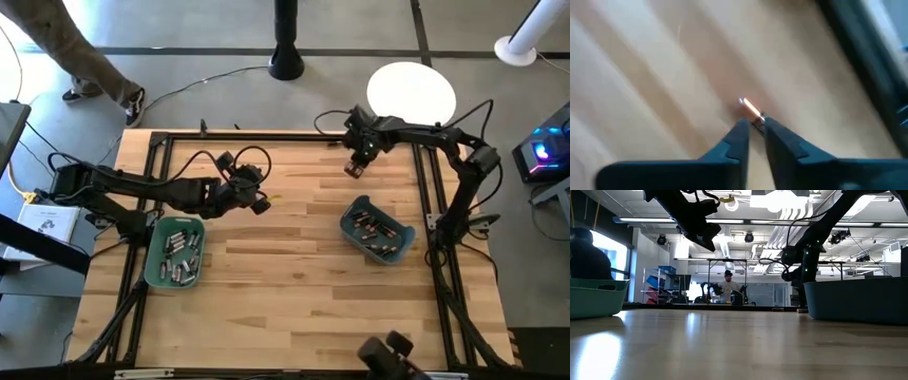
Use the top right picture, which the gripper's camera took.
How far should the end effector advance along its axis to be level with the coppery battery at (751, 109)? Measure in centimeters.
Answer: 2.2
How much lateral travel brings the tool tip in line with the coppery battery at (751, 109)? Measure in centimeters.
Answer: left: 0.4
